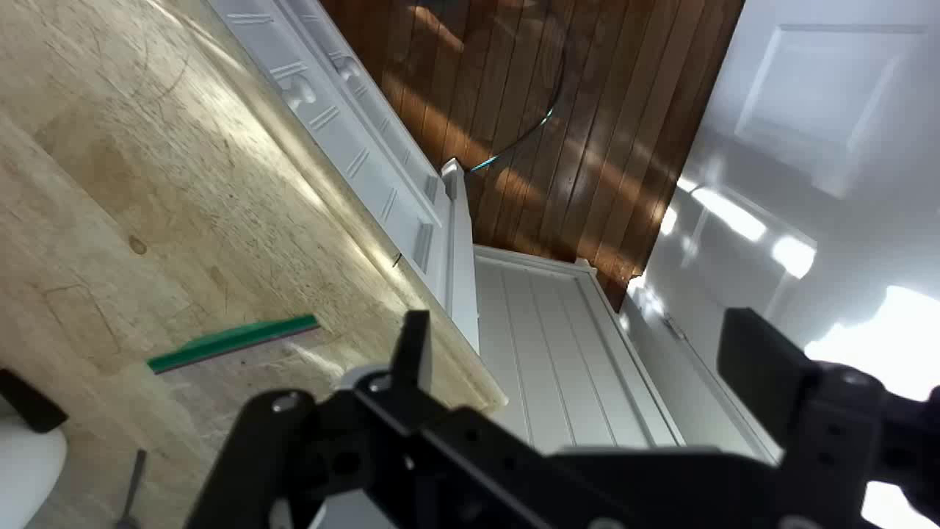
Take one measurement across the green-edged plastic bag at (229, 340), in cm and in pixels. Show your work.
Actual size ≈ 16.9 cm
Edge pixels: (147, 364), (315, 316)
Size in pixels = √((315 - 147)² + (364 - 316)²) = 175 px
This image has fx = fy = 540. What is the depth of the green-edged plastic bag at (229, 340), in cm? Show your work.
Depth = focal length × actual size / size in pixels = 540 × 16.9 / 175 = 52.1 cm
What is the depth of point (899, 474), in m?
0.11
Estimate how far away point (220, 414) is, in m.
0.53
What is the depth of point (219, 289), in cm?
47.5
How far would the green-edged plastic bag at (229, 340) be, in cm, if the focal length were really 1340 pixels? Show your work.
Depth = focal length × actual size / size in pixels = 1340 × 16.9 / 175 = 129.4 cm
